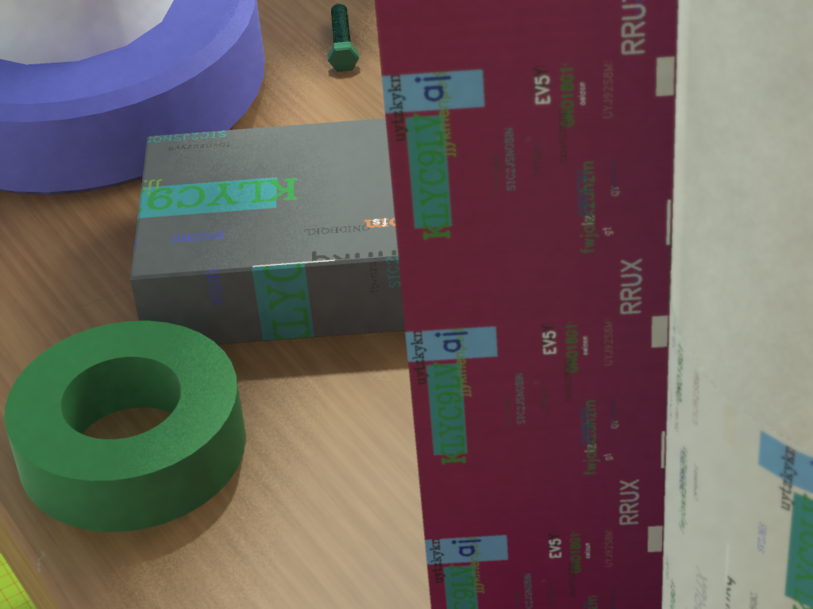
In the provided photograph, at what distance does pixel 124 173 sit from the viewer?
60.4 centimetres

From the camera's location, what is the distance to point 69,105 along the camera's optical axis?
58.6cm

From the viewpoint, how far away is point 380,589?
1.552 feet

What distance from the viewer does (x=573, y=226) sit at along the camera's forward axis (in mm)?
361

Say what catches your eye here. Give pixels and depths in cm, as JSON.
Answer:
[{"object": "bolt", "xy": [342, 44], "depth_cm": 64.8}]

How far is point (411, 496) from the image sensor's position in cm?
49.7

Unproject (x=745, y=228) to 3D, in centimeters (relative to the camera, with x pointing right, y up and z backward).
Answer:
(4.8, 1.1, -27.0)

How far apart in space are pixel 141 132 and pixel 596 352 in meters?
0.255

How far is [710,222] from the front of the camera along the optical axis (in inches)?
10.98

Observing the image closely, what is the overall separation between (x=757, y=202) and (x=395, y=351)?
0.923ft

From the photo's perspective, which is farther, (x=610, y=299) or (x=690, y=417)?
(x=610, y=299)

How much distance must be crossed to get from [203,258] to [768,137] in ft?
0.975

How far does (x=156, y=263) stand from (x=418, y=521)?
109 millimetres

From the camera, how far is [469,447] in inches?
15.70

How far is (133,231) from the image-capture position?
1.941ft

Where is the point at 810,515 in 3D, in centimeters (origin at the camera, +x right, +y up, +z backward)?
(6.2, -3.2, -29.2)

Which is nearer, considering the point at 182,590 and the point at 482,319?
the point at 482,319

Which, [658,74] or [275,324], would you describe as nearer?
[658,74]
